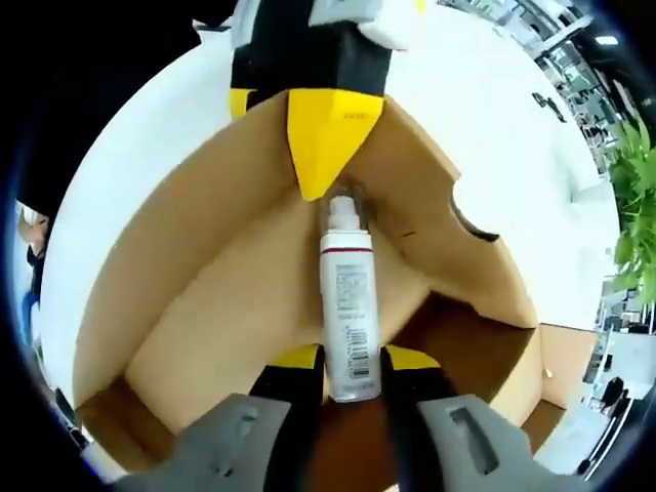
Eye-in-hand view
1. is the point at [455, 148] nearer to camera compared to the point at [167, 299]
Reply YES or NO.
NO
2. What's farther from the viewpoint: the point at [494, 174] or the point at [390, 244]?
point at [494, 174]
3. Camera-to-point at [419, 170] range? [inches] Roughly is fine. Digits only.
3
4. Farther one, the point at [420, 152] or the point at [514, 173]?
point at [514, 173]
